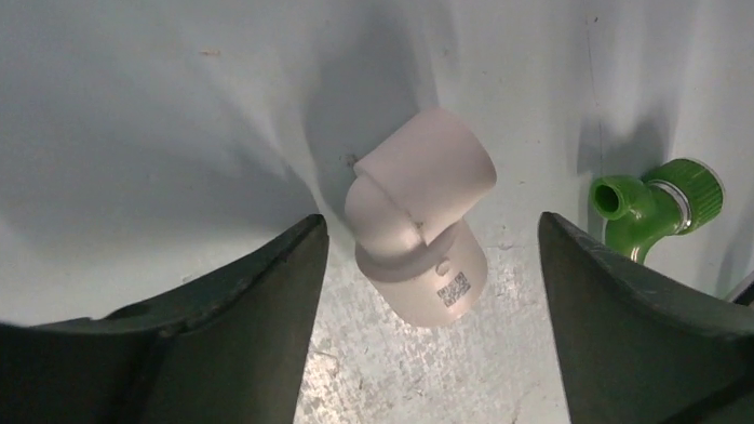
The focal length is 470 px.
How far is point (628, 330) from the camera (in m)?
0.08
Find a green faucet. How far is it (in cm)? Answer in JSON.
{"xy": [656, 207], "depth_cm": 23.1}
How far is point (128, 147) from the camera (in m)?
0.11
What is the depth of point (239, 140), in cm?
12.6
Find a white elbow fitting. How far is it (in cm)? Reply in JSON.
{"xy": [427, 172], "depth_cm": 13.7}
